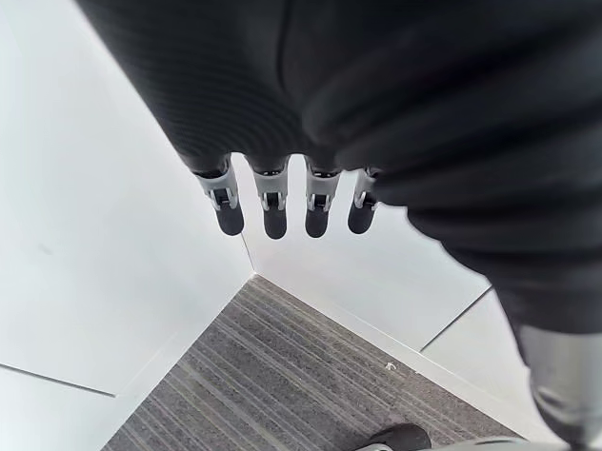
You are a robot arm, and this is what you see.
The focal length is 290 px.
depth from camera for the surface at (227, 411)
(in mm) The surface at (227, 411) sits about 571 millimeters away.
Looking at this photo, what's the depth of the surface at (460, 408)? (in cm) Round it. Its depth is about 54 centimeters.
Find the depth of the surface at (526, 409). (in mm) Looks like 449 millimeters.
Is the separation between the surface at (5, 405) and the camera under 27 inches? Yes.
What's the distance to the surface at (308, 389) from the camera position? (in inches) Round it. 23 inches, roughly.
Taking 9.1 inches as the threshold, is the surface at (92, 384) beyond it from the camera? Yes.
